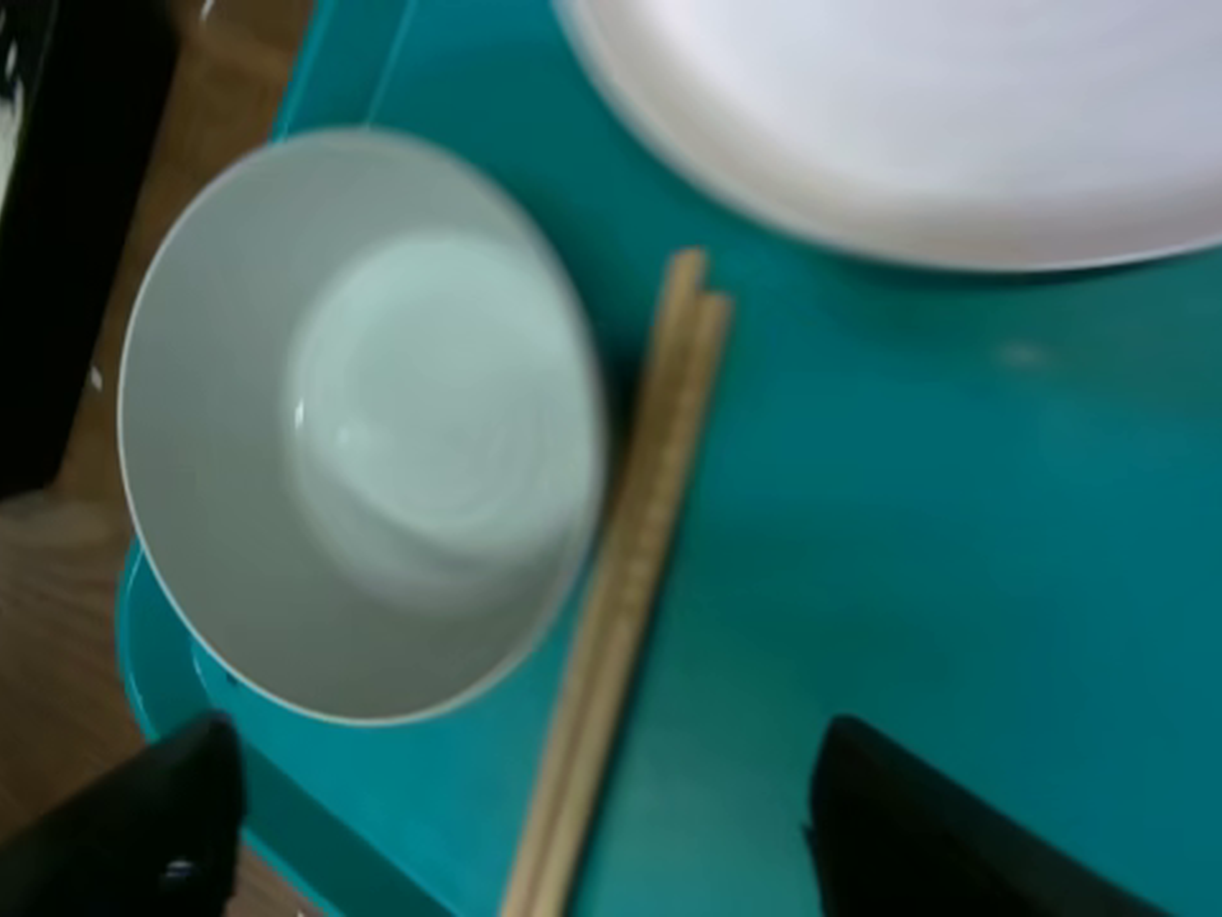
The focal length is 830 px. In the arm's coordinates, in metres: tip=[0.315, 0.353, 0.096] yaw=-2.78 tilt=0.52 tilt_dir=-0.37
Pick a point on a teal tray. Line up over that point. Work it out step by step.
Teal tray: pixel (1009, 551)
Spot straight below the gripper: (699, 573)
Error right in the image: about 0.060 m
Error up in the image: about 0.011 m
Image right, in the arm's axes = (cos(yaw), sin(yaw)) = (cos(-2.78), sin(-2.78)) = (-0.935, -0.354)
Image up, in the arm's axes = (-sin(yaw), cos(yaw)) = (0.354, -0.935)
Move = error right * image right + error up * image up = 0.060 * (-0.935, -0.354) + 0.011 * (0.354, -0.935) = (-0.052, -0.032) m
Target = tip + move = (0.315, 0.353) + (-0.052, -0.032) = (0.263, 0.321) m
Distance to move = sqrt((-0.052)^2 + (-0.032)^2) = 0.061 m
Already lined up (within 0.02 m)? 0.061 >= 0.02, so no
